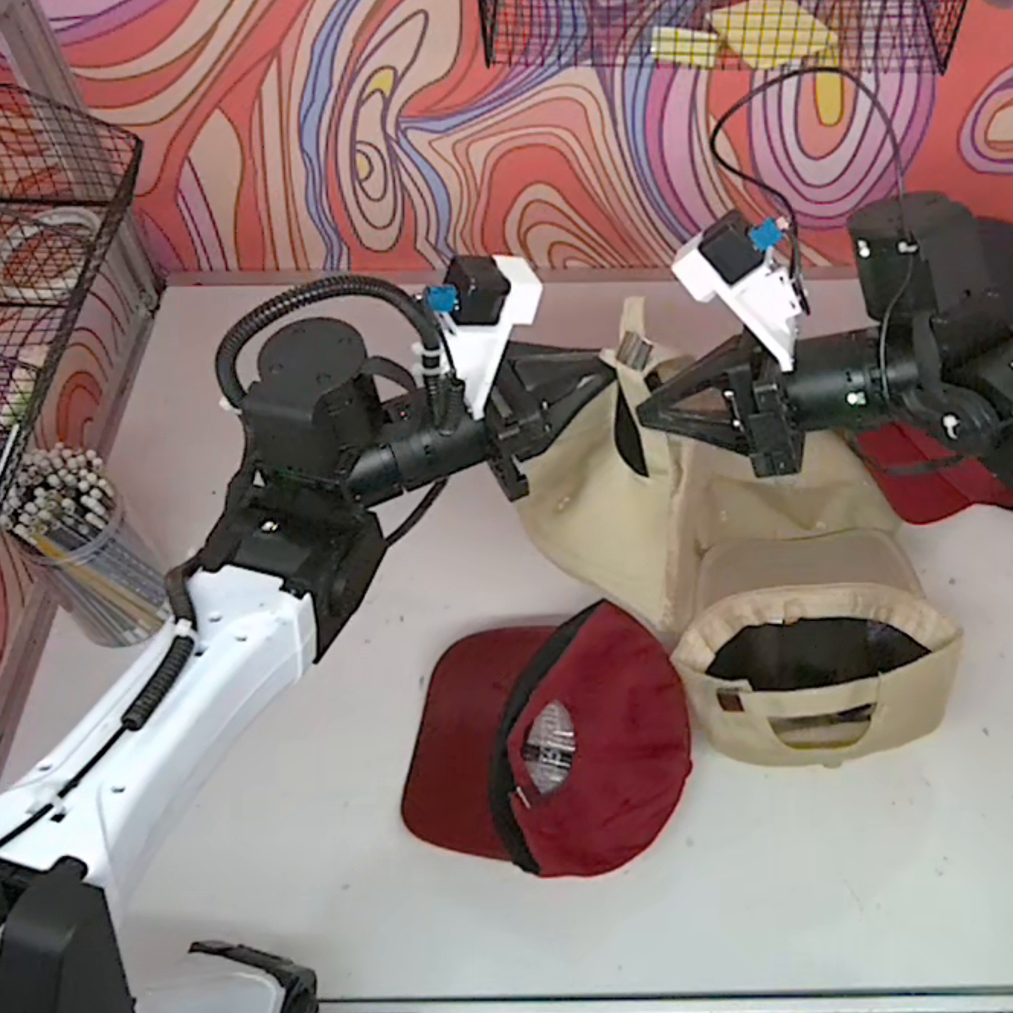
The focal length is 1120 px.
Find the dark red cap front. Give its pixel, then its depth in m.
(565, 748), 0.890 m
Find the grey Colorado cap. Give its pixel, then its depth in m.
(977, 273), 0.603 m
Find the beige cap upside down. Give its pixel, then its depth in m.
(795, 650), 0.892 m
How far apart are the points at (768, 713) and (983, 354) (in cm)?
31.9
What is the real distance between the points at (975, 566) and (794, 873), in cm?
31.8
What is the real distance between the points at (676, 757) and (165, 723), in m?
0.454
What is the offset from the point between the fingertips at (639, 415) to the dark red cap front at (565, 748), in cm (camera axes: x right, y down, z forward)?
-5.8, 27.0, 17.8
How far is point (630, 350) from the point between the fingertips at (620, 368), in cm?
1.9
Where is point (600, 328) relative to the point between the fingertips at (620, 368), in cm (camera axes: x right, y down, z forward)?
-1.2, -2.4, -1.9
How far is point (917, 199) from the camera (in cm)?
63.0
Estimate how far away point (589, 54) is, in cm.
107.3
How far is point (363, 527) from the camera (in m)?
0.617
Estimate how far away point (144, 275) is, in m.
1.228
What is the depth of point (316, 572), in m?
0.586
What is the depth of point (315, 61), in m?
1.070
